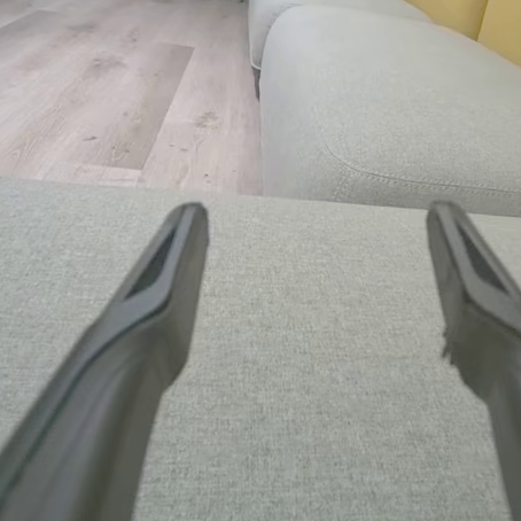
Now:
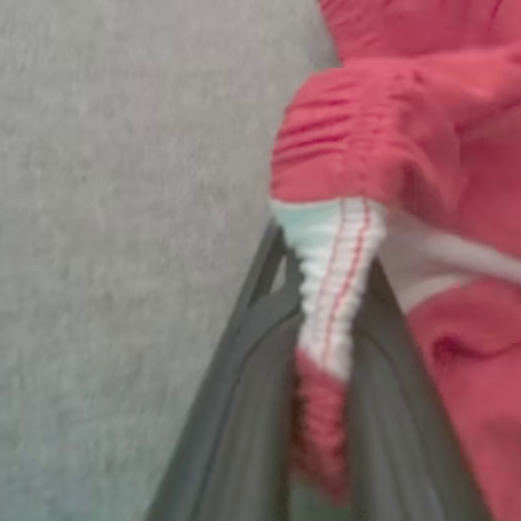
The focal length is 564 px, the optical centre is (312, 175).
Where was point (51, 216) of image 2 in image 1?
[343, 443]
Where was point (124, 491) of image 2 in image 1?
out of view
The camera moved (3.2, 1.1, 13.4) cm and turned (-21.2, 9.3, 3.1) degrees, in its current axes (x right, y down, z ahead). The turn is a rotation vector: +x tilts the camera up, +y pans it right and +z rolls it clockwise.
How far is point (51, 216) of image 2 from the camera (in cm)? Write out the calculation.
Same point in image 1: (343, 443)
Lens distortion: small
With the camera's turn undone = (343, 443) rotated by (21.2, -9.3, -3.1) degrees = (259, 217)
Parallax in x = 259 - 51 = 208 px
Pixels from centre = 259 - 312 = -53 px
Depth = (focal length * move right - pixels from centre * move ahead) / parallax = (564 * 3.2 - (-53) * 13.4) / 208 = (1804.8 - (-710.2)) / 208 = 2515 / 208 = 12.1 cm
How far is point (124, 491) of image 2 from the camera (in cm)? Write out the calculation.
Same point in image 1: out of view, so can't triangulate
Estimated depth: about 8.8 cm
